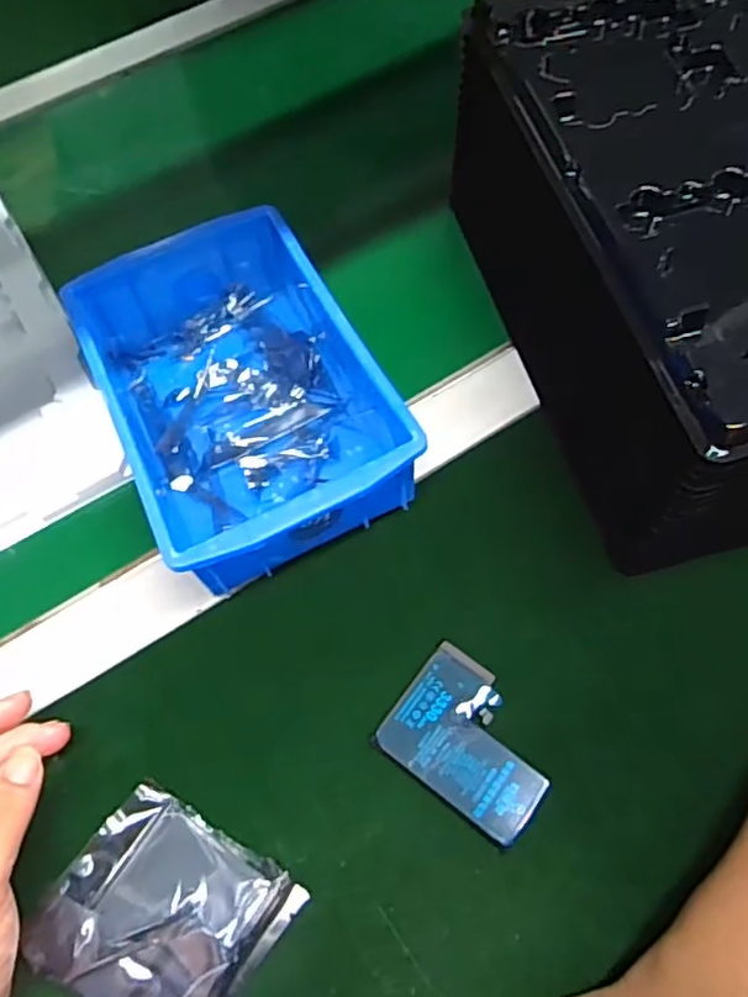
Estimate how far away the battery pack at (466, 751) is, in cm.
33.2
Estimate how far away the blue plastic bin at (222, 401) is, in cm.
38.9
